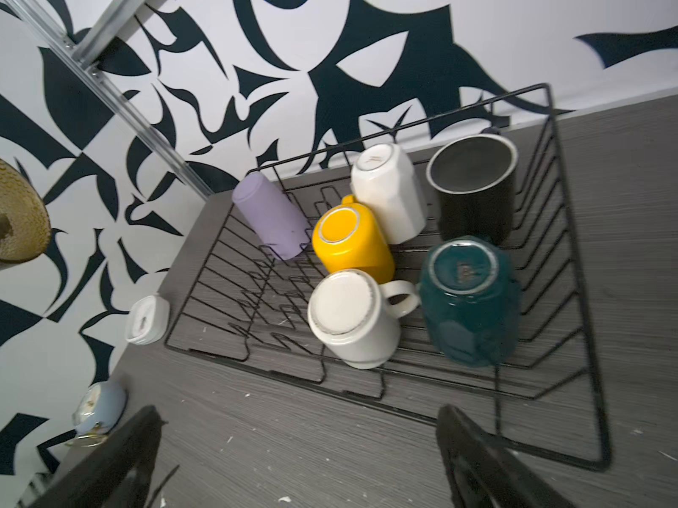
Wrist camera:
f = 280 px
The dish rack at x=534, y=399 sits 263 mm from the camera.
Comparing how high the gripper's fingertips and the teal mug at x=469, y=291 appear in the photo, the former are lower.
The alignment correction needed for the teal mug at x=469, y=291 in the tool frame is 128 mm right and 29 mm down.
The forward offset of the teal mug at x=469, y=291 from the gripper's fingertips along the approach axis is 114 mm.
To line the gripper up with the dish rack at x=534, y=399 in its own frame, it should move 220 mm right and 141 mm down.
